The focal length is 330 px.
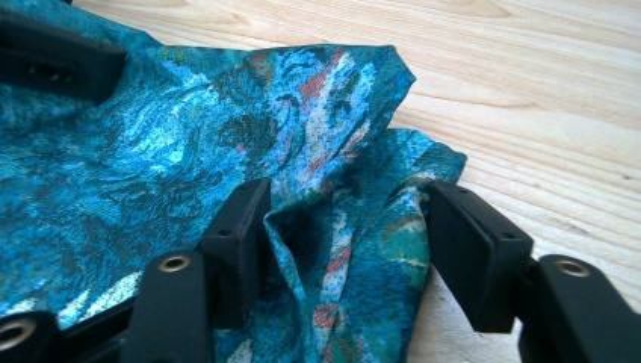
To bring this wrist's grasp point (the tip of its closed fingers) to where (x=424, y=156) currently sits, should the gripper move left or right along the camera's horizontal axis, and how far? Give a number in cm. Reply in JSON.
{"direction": "right", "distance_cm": 2.2}

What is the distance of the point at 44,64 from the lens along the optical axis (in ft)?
0.318

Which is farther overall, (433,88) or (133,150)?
(433,88)

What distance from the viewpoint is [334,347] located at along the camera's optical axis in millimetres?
73

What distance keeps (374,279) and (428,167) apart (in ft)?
0.123

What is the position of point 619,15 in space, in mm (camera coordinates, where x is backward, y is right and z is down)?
(-173, 158, -87)

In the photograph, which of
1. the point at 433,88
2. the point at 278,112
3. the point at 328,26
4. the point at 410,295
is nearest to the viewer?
the point at 410,295

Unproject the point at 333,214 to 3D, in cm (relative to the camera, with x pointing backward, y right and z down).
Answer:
(-9.2, 0.4, 0.9)

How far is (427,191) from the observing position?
0.092 metres

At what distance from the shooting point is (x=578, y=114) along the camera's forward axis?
0.140m

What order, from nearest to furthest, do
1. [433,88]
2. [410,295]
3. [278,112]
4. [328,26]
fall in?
1. [410,295]
2. [278,112]
3. [433,88]
4. [328,26]

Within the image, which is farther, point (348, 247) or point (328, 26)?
point (328, 26)

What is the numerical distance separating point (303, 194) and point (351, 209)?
0.016m

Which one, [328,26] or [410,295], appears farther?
[328,26]

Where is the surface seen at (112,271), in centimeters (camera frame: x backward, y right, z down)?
(-8.5, -5.4, 2.3)

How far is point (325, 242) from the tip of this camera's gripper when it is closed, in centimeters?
2.7

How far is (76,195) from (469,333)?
0.123 metres

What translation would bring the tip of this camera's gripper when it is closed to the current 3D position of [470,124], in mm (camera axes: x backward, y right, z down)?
(-24, 54, -30)

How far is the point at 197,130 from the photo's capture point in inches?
4.12

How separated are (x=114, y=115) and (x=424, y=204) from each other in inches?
4.29

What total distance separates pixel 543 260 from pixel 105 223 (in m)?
0.107

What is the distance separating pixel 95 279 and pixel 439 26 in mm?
180

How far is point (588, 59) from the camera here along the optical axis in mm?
157

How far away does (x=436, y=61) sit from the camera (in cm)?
15.6

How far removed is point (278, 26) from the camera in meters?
0.169

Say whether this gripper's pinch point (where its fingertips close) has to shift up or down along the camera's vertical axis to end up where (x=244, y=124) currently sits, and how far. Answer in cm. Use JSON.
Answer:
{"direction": "up", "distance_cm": 2.4}

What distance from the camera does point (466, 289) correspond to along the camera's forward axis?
7.4 cm
